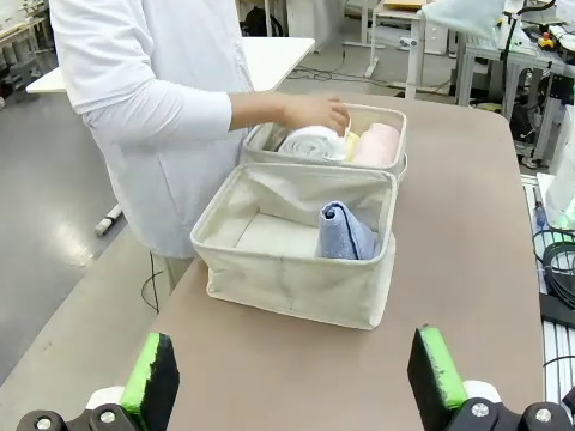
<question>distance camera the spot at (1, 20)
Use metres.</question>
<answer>I'd estimate 4.245 metres.</answer>
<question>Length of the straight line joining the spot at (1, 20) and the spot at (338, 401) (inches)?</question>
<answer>Approximately 231.3 inches.</answer>
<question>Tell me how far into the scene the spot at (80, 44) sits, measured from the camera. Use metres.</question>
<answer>I'd say 0.531 metres.</answer>
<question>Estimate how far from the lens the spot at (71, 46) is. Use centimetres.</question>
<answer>53.2 centimetres, roughly.</answer>
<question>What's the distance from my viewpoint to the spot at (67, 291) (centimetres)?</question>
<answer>186.5 centimetres, roughly.</answer>
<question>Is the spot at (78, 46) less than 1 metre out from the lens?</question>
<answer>Yep</answer>
